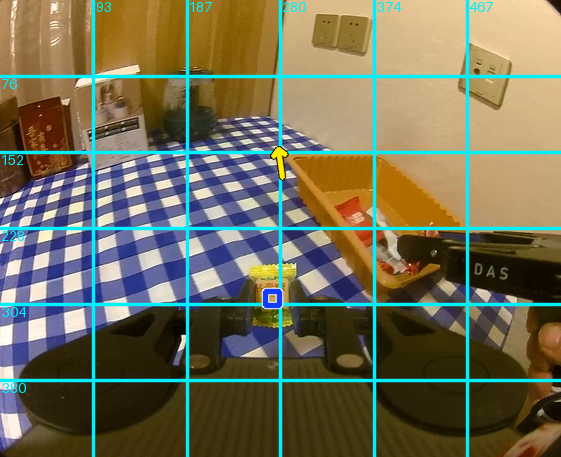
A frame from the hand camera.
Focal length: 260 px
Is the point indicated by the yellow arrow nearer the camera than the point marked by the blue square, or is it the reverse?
the point marked by the blue square
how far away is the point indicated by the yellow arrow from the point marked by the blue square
48.5 centimetres
